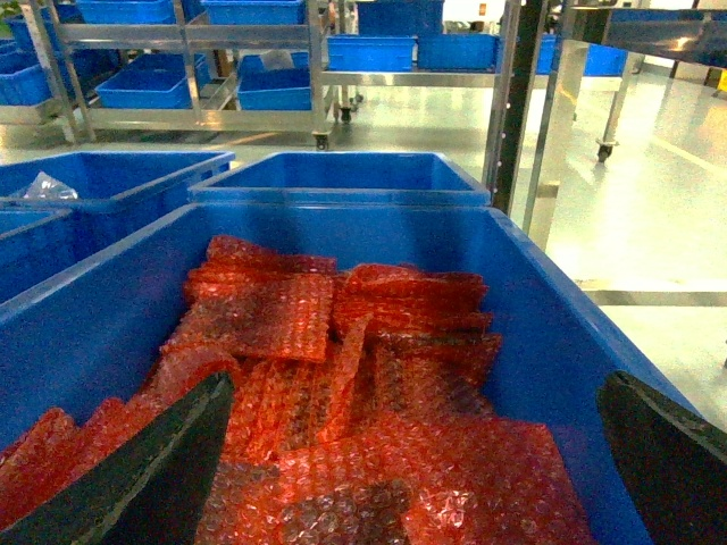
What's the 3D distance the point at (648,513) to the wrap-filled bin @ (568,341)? 193 millimetres
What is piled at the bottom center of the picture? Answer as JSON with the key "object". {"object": "red bubble wrap"}
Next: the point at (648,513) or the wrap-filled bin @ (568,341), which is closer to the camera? the point at (648,513)
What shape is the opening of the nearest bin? Rectangular
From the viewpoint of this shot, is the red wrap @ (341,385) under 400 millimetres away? yes
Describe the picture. A blue bin full of red bubble wrap pieces sits between two dark gripper fingers, with more blue bins and metal shelving behind it.
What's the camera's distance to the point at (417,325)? 415 millimetres
